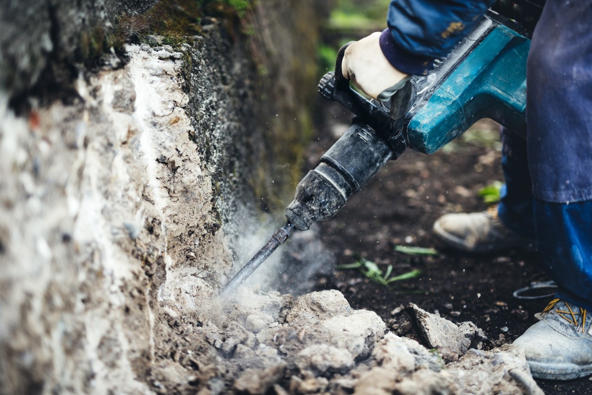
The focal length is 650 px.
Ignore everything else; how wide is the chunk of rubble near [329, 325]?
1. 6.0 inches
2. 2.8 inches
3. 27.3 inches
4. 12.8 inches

1

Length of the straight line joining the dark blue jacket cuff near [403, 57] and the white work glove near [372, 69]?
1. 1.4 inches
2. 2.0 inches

2

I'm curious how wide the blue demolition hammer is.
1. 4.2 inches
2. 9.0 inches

2

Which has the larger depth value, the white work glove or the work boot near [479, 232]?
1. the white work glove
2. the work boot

2

